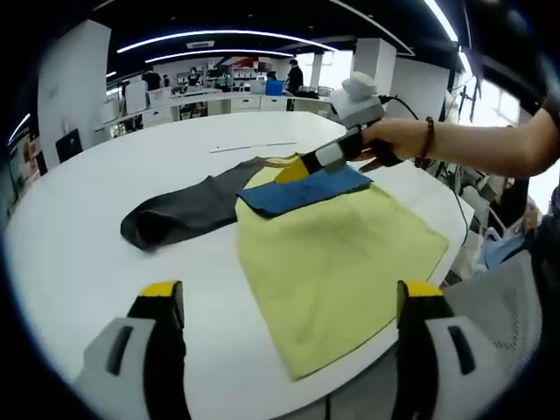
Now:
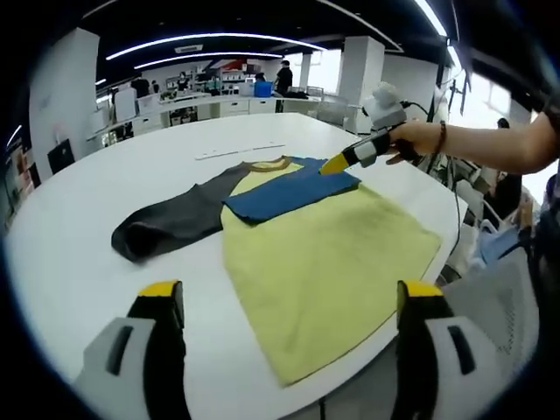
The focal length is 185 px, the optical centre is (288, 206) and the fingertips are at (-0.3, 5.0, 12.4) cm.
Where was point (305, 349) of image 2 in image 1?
[317, 342]
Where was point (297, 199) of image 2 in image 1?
[310, 195]
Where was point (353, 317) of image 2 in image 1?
[365, 311]
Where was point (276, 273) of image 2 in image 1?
[291, 266]
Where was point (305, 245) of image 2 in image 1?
[319, 240]
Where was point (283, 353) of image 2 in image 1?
[294, 346]
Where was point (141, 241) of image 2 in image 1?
[152, 229]
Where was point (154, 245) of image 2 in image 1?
[165, 233]
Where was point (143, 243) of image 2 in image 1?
[154, 231]
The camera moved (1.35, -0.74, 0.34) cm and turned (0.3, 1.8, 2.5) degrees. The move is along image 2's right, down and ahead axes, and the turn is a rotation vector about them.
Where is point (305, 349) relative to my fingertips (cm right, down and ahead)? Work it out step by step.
Same point in image 1: (317, 342)
Lens distortion: too large to triangulate
Depth by eye ≈ 14.5 cm
Right of the camera ≈ 1.7 cm
Down from the camera ≈ 14.5 cm
From the fingertips = (right, down, depth) - fingertips = (1.7, 14.5, 14.5) - (-0.3, 5.0, 12.4) = (2.0, 9.5, 2.1) cm
Between the fingers? no
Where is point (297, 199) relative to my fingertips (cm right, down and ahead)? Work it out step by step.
Same point in image 1: (310, 195)
Lens distortion: small
Without the rotation = (310, 195) rotated by (-0.3, -1.8, -2.5) degrees = (304, 195)
Parallax in x = 304 - 297 = 7 px, too small to triangulate
Depth by eye ≈ 34.3 cm
Right of the camera ≈ 1.5 cm
Down from the camera ≈ -1.2 cm
From the fingertips = (right, down, depth) - fingertips = (1.5, -1.2, 34.3) - (-0.3, 5.0, 12.4) = (1.8, -6.2, 21.9) cm
Between the fingers? no
